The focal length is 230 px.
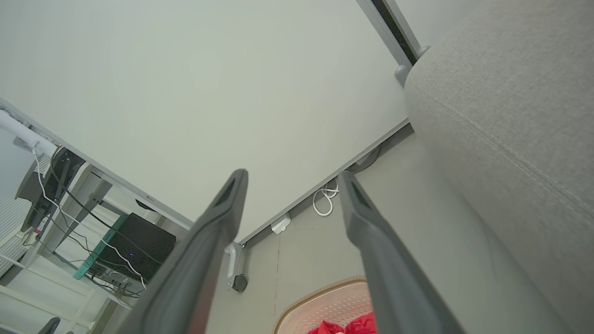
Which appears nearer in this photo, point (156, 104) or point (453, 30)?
point (453, 30)

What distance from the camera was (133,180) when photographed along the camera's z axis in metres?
0.836

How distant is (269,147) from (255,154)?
5.6cm

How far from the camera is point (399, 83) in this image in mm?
691

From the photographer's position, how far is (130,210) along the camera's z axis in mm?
2237

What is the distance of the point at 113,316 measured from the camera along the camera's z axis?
205.0cm

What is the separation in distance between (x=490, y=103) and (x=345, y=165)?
0.610m

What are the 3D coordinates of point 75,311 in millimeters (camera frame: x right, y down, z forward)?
(-2051, 1364, 1967)

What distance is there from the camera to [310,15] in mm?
585

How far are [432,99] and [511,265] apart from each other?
13.95 inches

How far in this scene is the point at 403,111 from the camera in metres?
0.740

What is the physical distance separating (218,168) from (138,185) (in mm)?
321

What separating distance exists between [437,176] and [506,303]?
333 millimetres

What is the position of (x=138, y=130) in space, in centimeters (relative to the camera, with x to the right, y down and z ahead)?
(-51.4, -11.6, 73.1)

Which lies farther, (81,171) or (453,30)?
(81,171)

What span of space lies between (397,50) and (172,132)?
0.741 m

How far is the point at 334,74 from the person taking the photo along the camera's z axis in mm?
670

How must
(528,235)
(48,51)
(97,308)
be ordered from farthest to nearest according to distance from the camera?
(97,308)
(48,51)
(528,235)

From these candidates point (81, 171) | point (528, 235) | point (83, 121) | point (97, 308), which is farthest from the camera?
point (97, 308)

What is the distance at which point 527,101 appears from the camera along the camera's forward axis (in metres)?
0.201

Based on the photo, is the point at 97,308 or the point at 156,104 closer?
the point at 156,104

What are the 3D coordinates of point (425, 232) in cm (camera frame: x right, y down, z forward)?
(32.5, 16.7, 55.8)

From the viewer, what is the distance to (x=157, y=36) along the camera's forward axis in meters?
0.592
